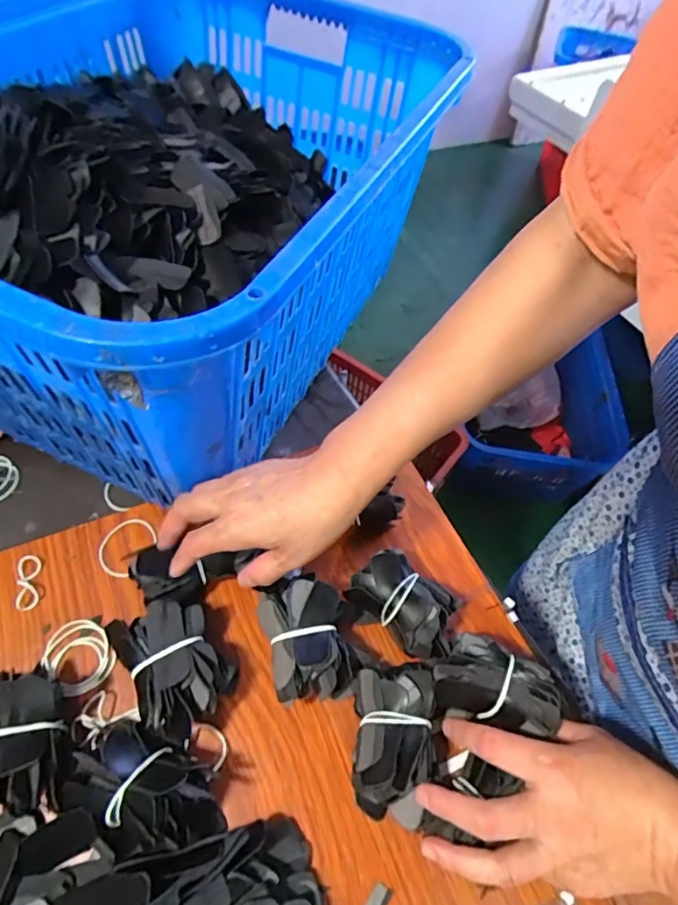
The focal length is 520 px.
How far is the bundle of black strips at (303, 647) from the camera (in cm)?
41.8
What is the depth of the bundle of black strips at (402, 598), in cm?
44.0
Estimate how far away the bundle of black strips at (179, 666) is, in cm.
40.1
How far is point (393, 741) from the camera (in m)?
0.358
